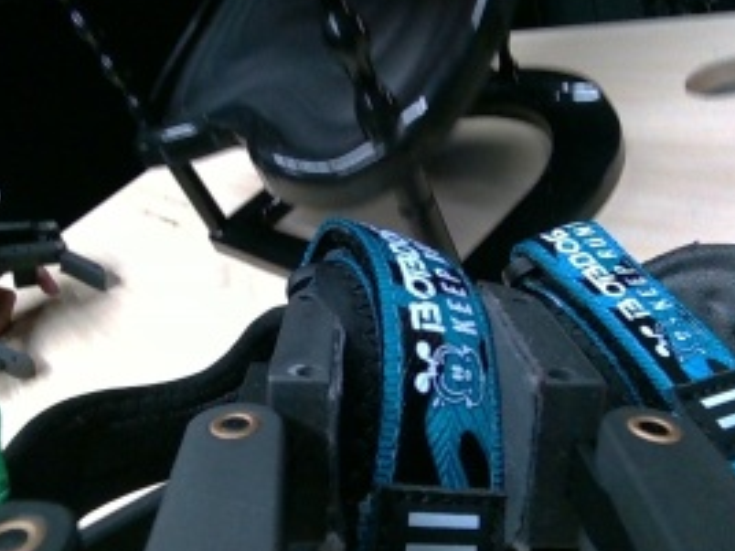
(1) I need to know which of point (448,201) and point (634,453) is farther from the camera.
Solution: point (448,201)
(2) What's the distance from my viewpoint to point (670,4) in cm?
Solution: 157.7 cm
(3) Is point (198,146) nearer to the point the photo was taken from than point (58,193)? True or false?
Solution: true
(4) Work out which of point (335,12) and point (9,330) is closer to the camera.
Solution: point (335,12)
